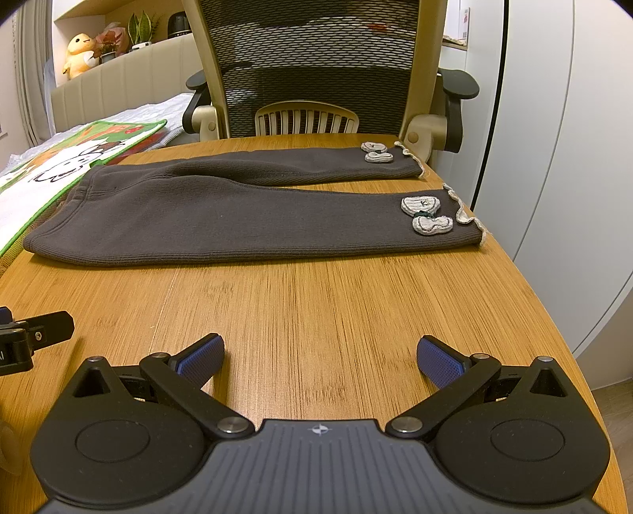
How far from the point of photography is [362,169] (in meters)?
0.310

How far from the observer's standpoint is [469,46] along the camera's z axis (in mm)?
868

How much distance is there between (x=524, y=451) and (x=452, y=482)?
1.7 centimetres

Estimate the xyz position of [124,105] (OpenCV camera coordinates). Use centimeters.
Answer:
(-101.3, -84.5, 109.2)

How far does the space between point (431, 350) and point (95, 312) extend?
0.691ft

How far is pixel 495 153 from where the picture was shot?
0.833 metres

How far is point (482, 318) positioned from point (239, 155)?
0.989 ft

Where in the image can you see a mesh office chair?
[317,67]

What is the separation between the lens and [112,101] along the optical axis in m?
1.068

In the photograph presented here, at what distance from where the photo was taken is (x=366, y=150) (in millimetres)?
351

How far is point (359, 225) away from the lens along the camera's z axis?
22.8 centimetres

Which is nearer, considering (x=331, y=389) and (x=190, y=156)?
(x=331, y=389)

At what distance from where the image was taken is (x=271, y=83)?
0.450 meters

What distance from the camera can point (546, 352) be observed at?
0.142 m

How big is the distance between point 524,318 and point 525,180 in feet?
2.409

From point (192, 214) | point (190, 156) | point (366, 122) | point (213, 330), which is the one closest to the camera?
point (213, 330)

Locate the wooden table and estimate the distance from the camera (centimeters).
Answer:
[336, 301], 17.7 centimeters

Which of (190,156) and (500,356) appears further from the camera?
(190,156)

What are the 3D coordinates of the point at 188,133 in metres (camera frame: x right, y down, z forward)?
(-0.288, -0.296, 0.544)
